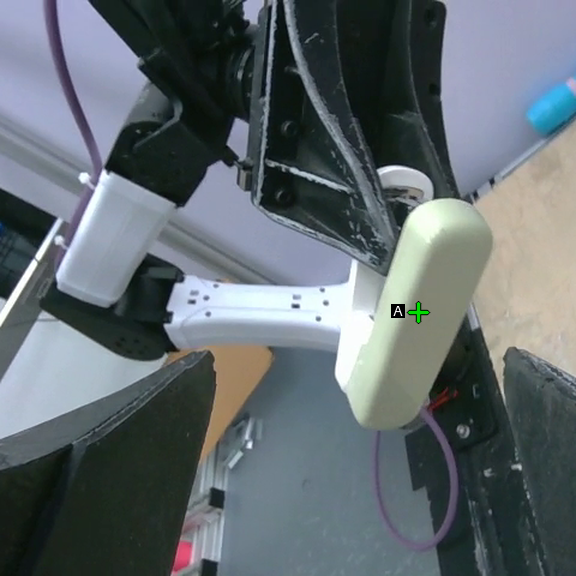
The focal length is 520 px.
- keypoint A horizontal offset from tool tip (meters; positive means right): 0.02
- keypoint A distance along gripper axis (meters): 0.03
